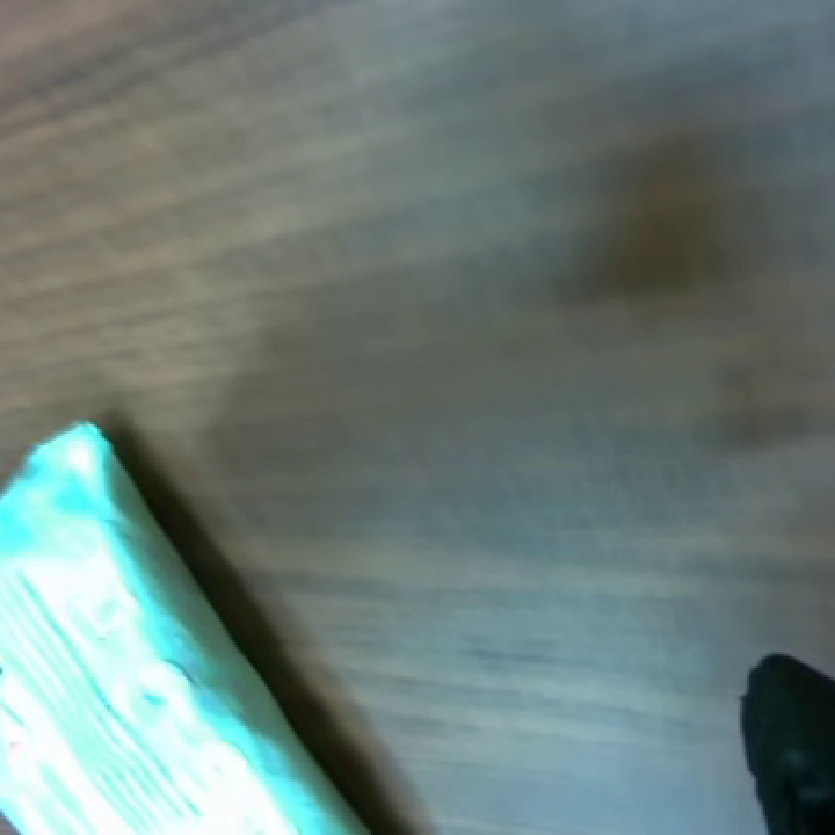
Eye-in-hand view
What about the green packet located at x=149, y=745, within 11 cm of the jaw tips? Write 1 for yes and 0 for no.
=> 1
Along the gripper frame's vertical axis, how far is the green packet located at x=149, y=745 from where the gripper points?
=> down by 4.7 cm
